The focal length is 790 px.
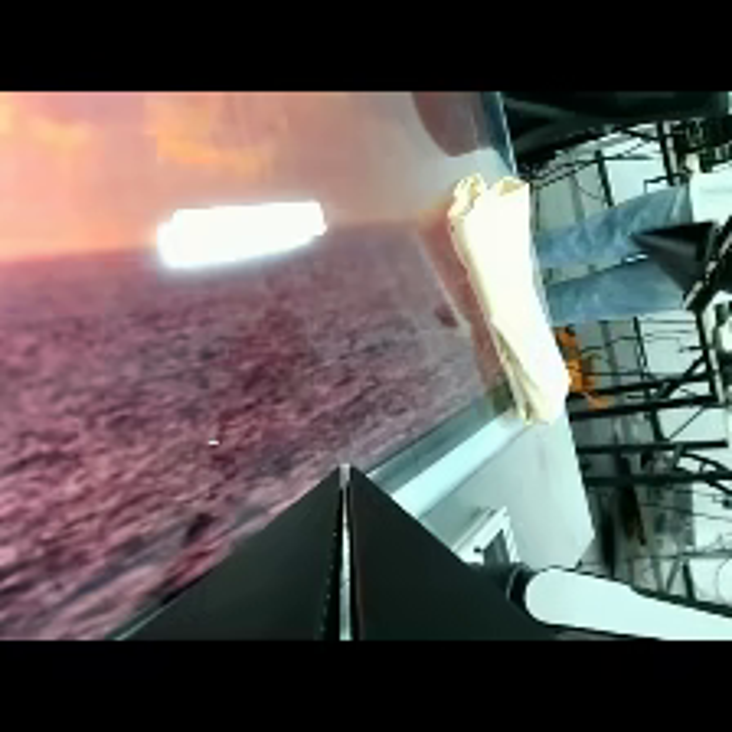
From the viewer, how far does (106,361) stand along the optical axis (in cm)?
49.3

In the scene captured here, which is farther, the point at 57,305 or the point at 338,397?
the point at 338,397

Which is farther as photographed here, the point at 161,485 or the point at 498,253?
the point at 498,253

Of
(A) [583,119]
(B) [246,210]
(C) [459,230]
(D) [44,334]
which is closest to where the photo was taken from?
(D) [44,334]

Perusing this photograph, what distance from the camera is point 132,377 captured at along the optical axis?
20.05 inches

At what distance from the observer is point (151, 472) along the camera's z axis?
514mm

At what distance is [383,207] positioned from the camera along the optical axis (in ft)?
2.698

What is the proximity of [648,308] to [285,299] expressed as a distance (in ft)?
6.452

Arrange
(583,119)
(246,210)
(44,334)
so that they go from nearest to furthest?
(44,334)
(246,210)
(583,119)

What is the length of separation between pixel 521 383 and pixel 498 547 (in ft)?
0.776

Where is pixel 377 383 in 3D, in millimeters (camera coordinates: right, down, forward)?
(35, 5, 767)

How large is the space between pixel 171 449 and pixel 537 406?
0.642m

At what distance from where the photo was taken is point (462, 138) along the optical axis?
1.024 m

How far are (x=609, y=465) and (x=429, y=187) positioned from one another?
3.224 m

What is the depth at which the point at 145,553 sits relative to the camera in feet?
1.647

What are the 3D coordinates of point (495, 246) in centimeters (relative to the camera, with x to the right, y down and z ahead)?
(18.9, -16.2, 96.4)

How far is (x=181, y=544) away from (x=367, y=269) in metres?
0.358

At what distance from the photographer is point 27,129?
0.468m

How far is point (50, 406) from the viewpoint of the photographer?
0.456m

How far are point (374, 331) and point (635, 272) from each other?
1816mm

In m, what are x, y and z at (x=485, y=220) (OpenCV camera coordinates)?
(0.174, -0.191, 0.950)

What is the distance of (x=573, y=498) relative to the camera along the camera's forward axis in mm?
1209

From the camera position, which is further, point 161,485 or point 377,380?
point 377,380
